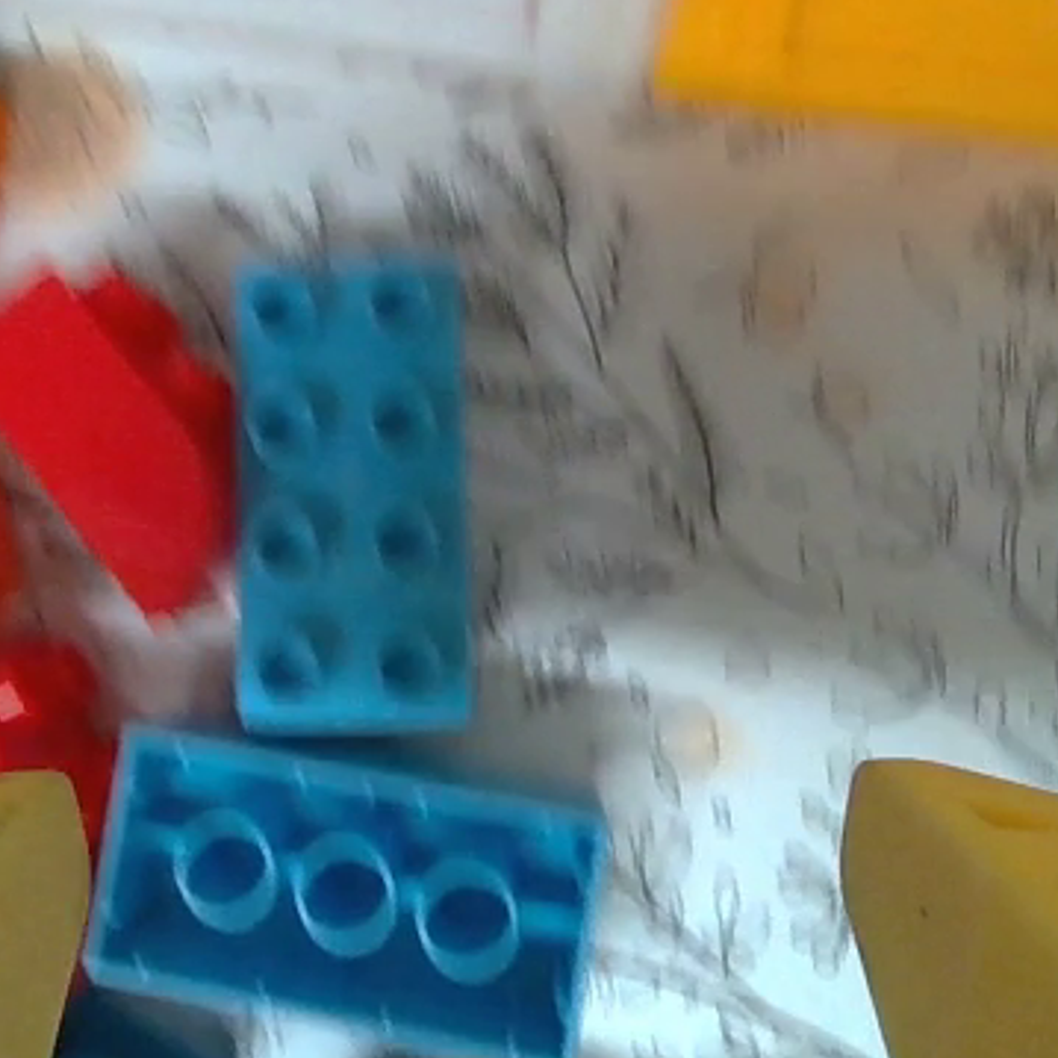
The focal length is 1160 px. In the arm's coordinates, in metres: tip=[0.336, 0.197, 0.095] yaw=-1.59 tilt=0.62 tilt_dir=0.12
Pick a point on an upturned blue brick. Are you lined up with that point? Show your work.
Upturned blue brick: at (352, 891)
Where the gripper would land if lowered vertically: (510, 715)
Gap right in the picture ≈ -0.020 m
Gap up in the picture ≈ -0.020 m
Picture right, in the arm's axes = (cos(yaw), sin(yaw)) = (cos(-1.59), sin(-1.59)) = (-0.019, -1.000)
Picture up, in the arm's axes = (-sin(yaw), cos(yaw)) = (1.000, -0.019)
Move = gap right * picture right + gap up * picture up = -0.020 * (-0.019, -1.000) + (-0.020) * (1.000, -0.019) = (-0.020, 0.020) m
New position = tip + move = (0.336, 0.197) + (-0.020, 0.020) = (0.316, 0.217) m
Length of the move = sqrt((-0.020)^2 + 0.020^2) = 0.028 m
Lined up (within 0.02 m)? 0.028 >= 0.02, so no
